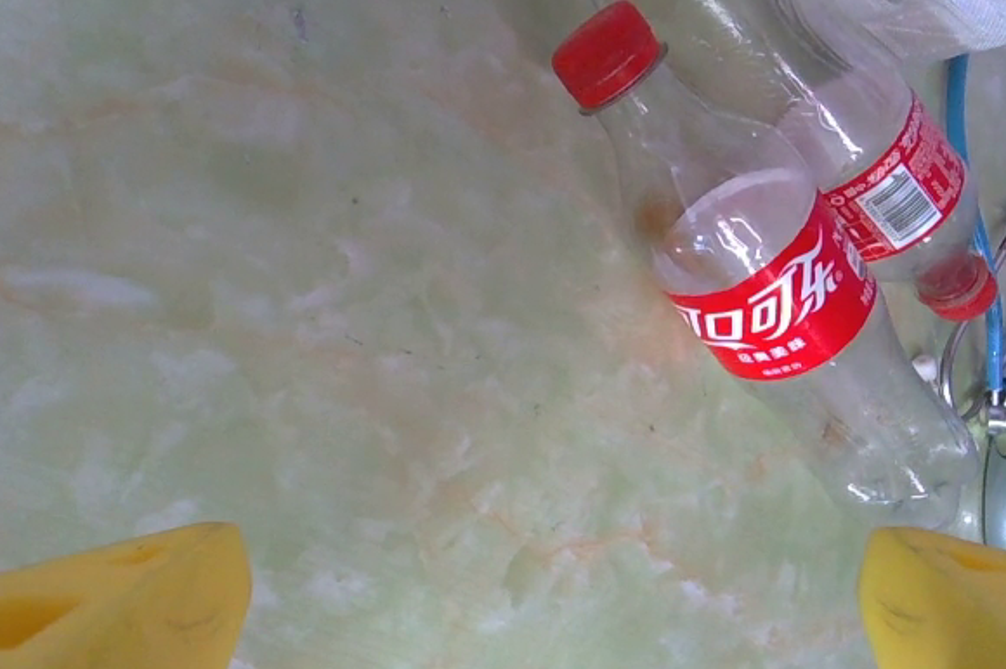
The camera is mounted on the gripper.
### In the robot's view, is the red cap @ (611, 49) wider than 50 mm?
No

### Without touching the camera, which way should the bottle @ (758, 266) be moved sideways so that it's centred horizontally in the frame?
left

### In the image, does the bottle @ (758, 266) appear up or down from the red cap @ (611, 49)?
down

